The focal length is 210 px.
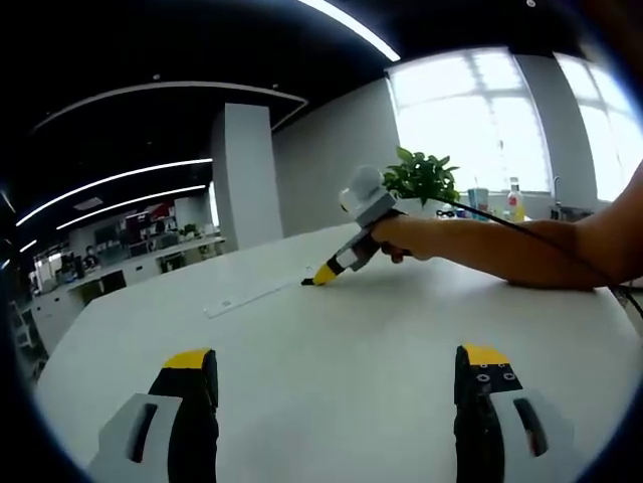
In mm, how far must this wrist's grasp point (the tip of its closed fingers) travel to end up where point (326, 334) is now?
104

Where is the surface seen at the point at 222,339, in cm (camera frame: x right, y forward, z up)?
(-13.4, 22.2, -10.4)

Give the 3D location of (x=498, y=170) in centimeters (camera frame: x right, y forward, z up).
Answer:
(172.6, 156.9, 86.5)

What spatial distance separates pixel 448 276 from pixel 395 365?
8.78 inches

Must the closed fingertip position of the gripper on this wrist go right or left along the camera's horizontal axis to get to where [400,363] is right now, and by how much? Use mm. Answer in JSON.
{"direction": "right", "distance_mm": 61}

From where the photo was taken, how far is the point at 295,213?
3.529m

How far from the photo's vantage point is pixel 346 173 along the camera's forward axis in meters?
2.720

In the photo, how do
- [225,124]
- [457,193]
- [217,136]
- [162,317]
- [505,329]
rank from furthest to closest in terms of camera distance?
[217,136], [225,124], [457,193], [162,317], [505,329]

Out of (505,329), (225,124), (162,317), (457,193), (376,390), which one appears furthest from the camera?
(225,124)

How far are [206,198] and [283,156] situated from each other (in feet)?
10.201

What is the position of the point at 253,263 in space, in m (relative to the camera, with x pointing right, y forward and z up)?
(-0.231, 0.601, -0.026)

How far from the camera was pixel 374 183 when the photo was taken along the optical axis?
278 mm

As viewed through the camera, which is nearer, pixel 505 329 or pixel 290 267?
pixel 505 329

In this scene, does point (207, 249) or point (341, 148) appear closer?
point (341, 148)

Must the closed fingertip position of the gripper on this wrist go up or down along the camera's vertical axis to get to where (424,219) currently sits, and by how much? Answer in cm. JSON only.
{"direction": "up", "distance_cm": 9.9}

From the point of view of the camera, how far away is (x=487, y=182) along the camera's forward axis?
170.1 cm

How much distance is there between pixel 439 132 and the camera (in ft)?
6.167

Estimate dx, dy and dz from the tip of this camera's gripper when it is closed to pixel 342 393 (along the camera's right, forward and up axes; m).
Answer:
(0.010, 0.012, -0.055)

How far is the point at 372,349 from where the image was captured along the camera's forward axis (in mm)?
185

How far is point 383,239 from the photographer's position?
11.61 inches

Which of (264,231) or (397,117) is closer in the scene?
(397,117)

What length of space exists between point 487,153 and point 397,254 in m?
2.243

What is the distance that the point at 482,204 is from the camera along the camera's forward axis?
2.090 feet

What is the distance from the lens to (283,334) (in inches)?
9.02

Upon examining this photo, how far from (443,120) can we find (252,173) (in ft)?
7.760

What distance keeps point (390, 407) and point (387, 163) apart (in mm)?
2584

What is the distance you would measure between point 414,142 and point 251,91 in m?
2.185
